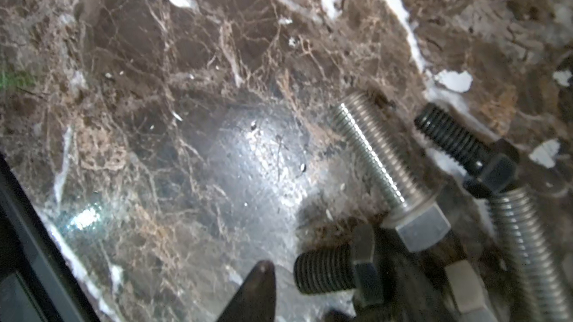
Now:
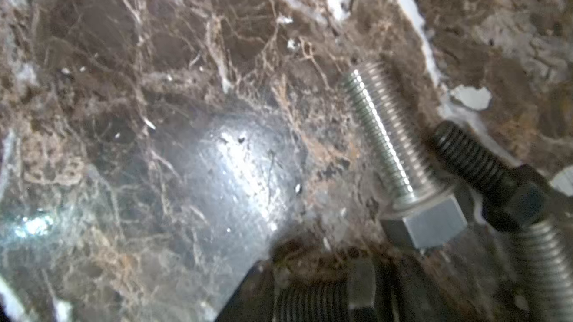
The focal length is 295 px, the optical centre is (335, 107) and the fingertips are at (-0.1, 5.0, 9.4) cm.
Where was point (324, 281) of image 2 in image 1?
[328, 247]
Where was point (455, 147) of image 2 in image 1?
[436, 126]
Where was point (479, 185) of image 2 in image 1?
[458, 157]
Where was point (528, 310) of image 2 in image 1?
[507, 269]
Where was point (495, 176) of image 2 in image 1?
[472, 151]
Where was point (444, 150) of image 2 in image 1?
[429, 129]
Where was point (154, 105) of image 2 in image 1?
[180, 100]
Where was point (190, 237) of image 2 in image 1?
[214, 211]
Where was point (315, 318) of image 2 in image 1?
[321, 279]
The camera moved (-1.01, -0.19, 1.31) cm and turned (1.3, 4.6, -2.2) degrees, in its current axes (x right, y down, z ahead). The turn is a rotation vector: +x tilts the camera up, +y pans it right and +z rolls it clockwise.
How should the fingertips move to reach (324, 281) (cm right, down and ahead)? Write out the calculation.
Same point in image 1: (328, 247)
Lens distortion: small
With the camera's turn undone = (328, 247) rotated by (-1.3, -4.6, 2.2) degrees = (298, 255)
Parallax in x = 298 − 324 = -26 px
Pixels from centre = 298 − 335 = -37 px
Depth = (focal length × move right − pixels from centre × move ahead) ÷ parallax = (295 × (-1.01) − (-37) × 1.31) ÷ (-26) = (-297.95 − (-48.47)) ÷ (-26) = -249.48 ÷ (-26) = 9.6 cm
Right of the camera ≈ -0.4 cm
Down from the camera ≈ 5.4 cm
Offset = (right, down, depth) − fingertips = (-0.4, 5.4, 9.6) − (-0.1, 5.0, 9.4) = (-0.3, 0.4, 0.2) cm
If I closed now, would that point be between the fingertips? yes
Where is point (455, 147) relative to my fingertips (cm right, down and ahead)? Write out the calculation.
Same point in image 1: (436, 126)
Lens distortion: small
With the camera's turn undone = (436, 126) rotated by (-1.3, -4.6, 2.2) degrees = (409, 136)
Parallax in x = 409 − 455 = -46 px
Pixels from centre = 409 − 335 = 74 px
Depth = (focal length × move right − pixels from centre × move ahead) ÷ parallax = (295 × (-1.01) − 74 × 1.31) ÷ (-46) = (-297.95 − 96.94) ÷ (-46) = -394.89 ÷ (-46) = 8.6 cm
Right of the camera = (x − centre x) × depth ÷ focal length = (455 − 335) × 8.6 ÷ 295 = 3.5 cm
Down from the camera = (y − centre y) × depth ÷ focal length = (147 − 107) × 8.6 ÷ 295 = 1.2 cm
Offset = (right, down, depth) − fingertips = (3.5, 1.2, 8.6) − (-0.1, 5.0, 9.4) = (3.6, -3.8, -0.8) cm
If I closed now, would that point be between the fingertips? no
